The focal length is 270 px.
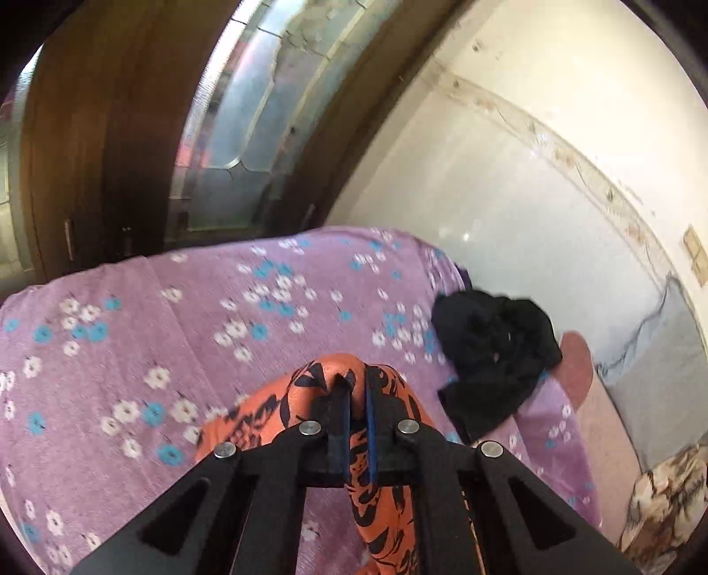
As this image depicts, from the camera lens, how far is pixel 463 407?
1.195ft

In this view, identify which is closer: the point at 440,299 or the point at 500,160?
the point at 440,299

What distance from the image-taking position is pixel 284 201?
29.92 inches

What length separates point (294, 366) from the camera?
11.57 inches

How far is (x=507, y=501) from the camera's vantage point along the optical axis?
4.4 centimetres

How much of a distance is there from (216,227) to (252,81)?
41.0 centimetres

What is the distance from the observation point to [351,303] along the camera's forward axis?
421 millimetres

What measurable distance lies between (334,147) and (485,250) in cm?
53.6

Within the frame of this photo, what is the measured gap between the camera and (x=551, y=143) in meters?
0.51

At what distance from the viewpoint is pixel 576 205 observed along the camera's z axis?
0.51m

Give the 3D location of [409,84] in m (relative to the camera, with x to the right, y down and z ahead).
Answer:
(0.176, -0.671, 0.615)

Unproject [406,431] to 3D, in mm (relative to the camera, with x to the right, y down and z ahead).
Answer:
(16, 38, 73)

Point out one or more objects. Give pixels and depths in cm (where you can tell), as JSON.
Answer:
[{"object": "crumpled black garment", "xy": [491, 348], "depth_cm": 38.5}, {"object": "grey pillow", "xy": [654, 354]}, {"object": "white wall", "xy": [509, 176], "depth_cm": 61.7}]

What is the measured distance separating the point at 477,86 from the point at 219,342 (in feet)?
3.14

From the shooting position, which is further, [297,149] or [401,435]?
[297,149]

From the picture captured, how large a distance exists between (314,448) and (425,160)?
0.89 metres

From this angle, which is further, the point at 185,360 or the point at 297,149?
the point at 297,149

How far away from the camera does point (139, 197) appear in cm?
41.4
